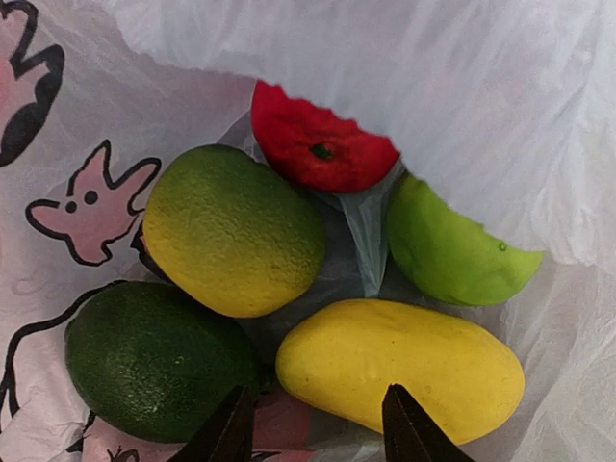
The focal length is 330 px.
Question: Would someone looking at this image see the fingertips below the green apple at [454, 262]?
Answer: Yes.

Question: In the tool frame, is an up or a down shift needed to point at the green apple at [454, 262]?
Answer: Go up.

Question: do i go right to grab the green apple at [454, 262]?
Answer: Yes

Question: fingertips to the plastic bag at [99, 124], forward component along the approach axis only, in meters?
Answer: About 0.114 m.

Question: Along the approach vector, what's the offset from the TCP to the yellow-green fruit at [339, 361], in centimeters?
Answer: Looks like 2.1 cm.

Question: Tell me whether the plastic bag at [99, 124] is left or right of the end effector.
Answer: Left, as far as I can tell.

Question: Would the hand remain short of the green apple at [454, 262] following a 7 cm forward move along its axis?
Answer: No

